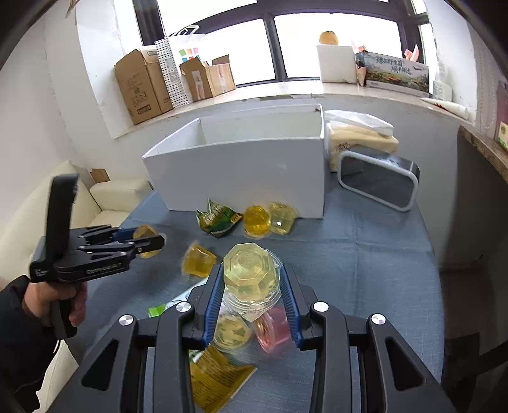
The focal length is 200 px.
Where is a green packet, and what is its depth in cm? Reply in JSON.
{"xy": [219, 220], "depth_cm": 26.7}
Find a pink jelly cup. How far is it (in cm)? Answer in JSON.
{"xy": [270, 327], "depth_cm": 14.2}
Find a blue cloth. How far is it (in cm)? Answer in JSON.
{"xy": [365, 258], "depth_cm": 20.0}
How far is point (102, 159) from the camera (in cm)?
85.8
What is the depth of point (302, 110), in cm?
33.4
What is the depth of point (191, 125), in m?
0.396
